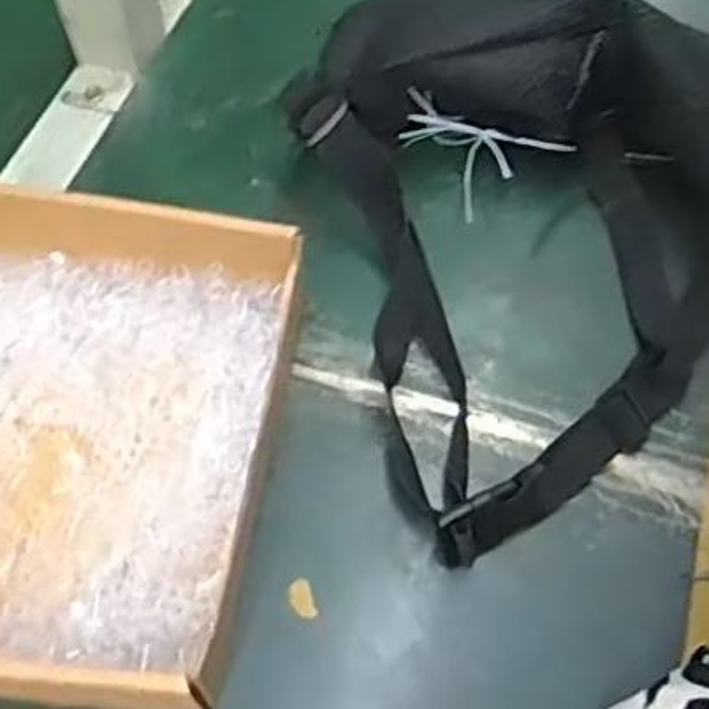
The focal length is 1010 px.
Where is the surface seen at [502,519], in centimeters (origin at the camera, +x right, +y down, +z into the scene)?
(6.7, 7.3, 45.7)

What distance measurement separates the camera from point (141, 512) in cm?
46.9

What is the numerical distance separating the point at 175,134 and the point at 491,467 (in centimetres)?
27.2

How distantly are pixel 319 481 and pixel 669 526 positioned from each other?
16.7 centimetres

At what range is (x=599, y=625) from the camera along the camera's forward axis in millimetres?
457

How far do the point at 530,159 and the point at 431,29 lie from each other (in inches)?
3.78

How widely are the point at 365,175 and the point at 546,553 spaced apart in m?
0.209

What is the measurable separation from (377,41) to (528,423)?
215 mm

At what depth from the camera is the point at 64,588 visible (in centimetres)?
45.3

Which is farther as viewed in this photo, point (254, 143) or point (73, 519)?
point (254, 143)

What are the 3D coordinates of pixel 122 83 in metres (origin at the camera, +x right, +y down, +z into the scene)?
(-0.138, -0.162, 0.605)

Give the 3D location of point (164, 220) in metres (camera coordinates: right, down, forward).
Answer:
(-0.090, -0.064, 0.489)

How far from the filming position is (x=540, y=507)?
46.5cm

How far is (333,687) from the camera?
0.449 meters

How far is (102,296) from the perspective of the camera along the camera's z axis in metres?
0.508

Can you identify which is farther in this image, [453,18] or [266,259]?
[453,18]

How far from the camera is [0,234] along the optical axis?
51.3 cm

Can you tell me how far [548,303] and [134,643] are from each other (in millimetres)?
266

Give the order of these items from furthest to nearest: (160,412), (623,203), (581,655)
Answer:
(623,203)
(160,412)
(581,655)

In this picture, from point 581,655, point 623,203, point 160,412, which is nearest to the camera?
point 581,655

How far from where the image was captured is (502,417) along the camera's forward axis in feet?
1.666

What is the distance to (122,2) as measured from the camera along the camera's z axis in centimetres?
55.9

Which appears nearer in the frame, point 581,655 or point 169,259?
point 581,655
